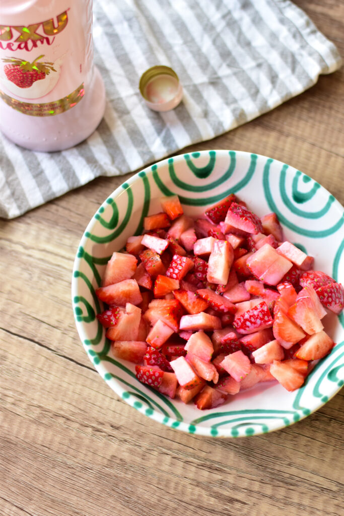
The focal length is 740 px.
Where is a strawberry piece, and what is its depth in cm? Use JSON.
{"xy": [120, 293], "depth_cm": 41.3}
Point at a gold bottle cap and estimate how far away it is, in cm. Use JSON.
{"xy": [160, 88], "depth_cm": 51.8}
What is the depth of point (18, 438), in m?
0.44
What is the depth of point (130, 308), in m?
0.41
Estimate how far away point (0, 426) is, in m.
0.45
